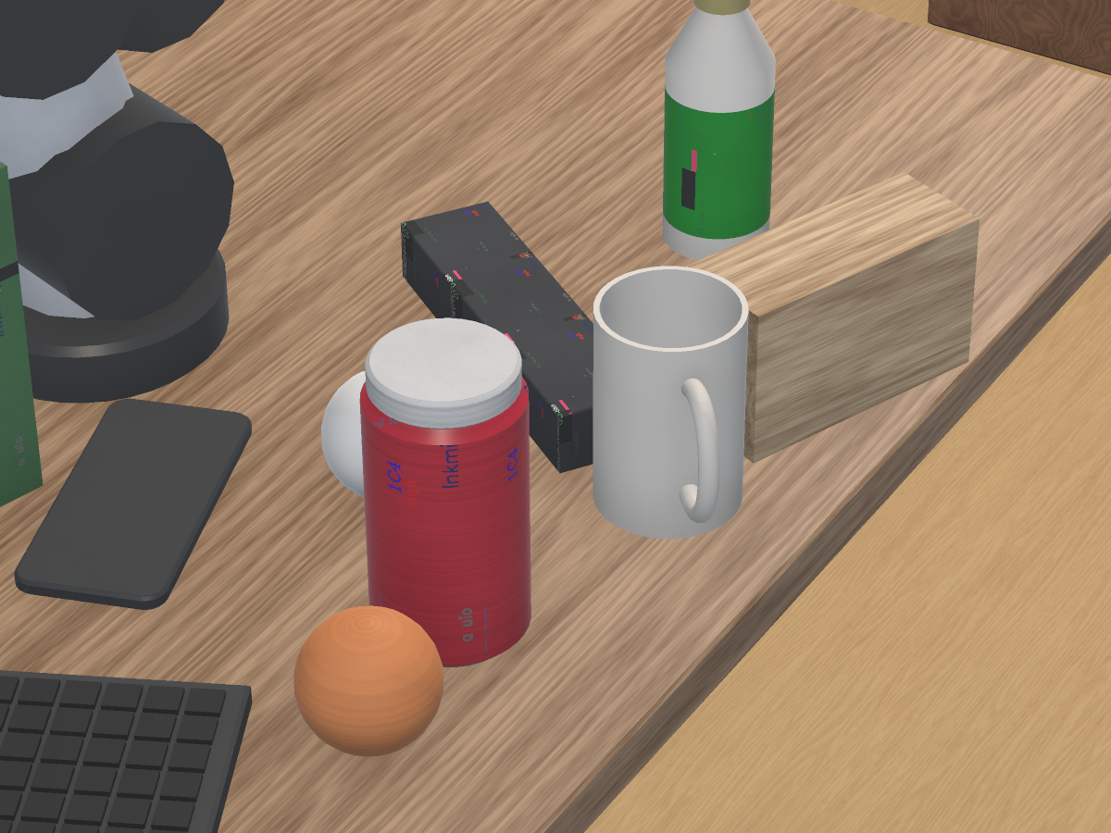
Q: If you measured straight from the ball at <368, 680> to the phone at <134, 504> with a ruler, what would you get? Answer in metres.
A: 0.23m.
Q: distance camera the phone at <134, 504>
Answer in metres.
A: 1.69m.
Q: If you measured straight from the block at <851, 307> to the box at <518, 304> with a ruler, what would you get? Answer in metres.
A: 0.18m.
